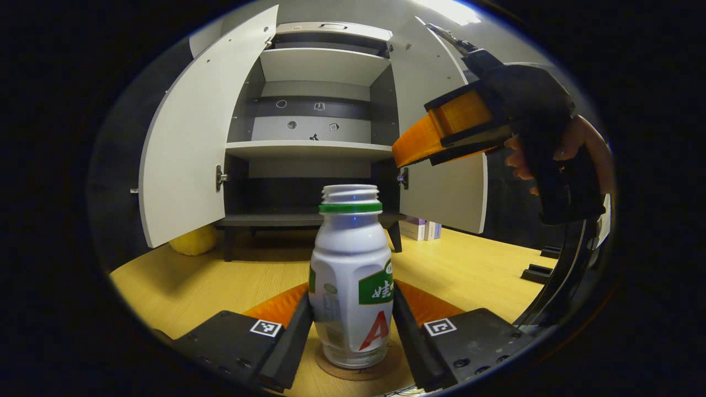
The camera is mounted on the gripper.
What is the distance between the camera and the wooden tabletop located at x=231, y=281? A rough figure will do. Write numbers in words.

Twenty-eight centimetres.

Compute the depth of the spot at pixel x=223, y=108 in camera coordinates. A rough figure will do. Write numbers in words.

Twenty-six centimetres.

Tell me the distance from the viewpoint to the bottle located at x=352, y=278. A rough figure will do. Write numbers in words.

Nine centimetres.

Compare the depth of the spot at pixel x=438, y=112 and the spot at pixel x=490, y=173. Which is farther?

The spot at pixel x=490, y=173.

If I drew a straight line from the bottle located at x=352, y=278 to the wooden tabletop located at x=231, y=281, how long would it be? A rough figure will do. Write numbers in words.

Thirty-six centimetres.

So which is further, the spot at pixel x=401, y=100 or the spot at pixel x=332, y=98?

The spot at pixel x=332, y=98.

